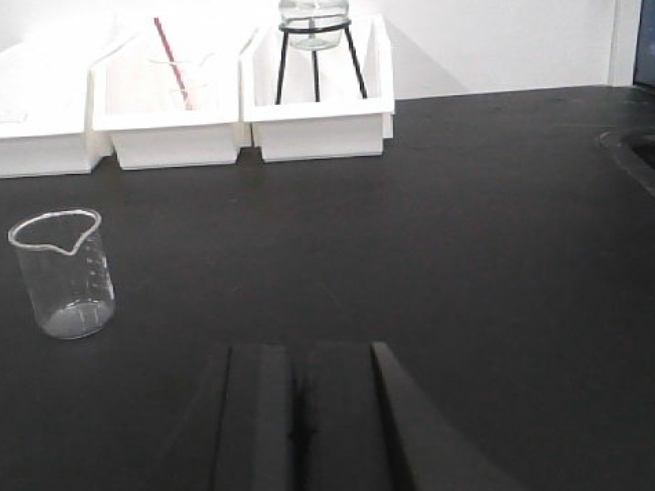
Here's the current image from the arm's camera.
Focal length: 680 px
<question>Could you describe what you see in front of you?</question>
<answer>I'm looking across a dark work surface with a clear, empty glass beaker standing on the left. Along the back, against a pale wall, are white plastic bins, one with a red stick in a clear container and another with a black three-legged stand holding a glass vessel. My gripper shows at the bottom of the view.</answer>
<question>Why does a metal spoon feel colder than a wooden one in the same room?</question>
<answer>Metal conducts heat away from your hand faster than wood does.</answer>
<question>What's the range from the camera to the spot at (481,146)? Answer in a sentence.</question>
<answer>The depth is 73.0 cm.</answer>
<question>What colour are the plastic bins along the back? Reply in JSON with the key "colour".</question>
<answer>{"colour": "white"}</answer>
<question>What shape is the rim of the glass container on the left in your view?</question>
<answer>Its rim is round, with a small pouring spout.</answer>
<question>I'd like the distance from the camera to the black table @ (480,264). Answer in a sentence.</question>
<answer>It's roughly 51.4 cm from the lens.</answer>
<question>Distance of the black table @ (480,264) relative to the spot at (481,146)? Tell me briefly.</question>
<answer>About 25.1 cm.</answer>
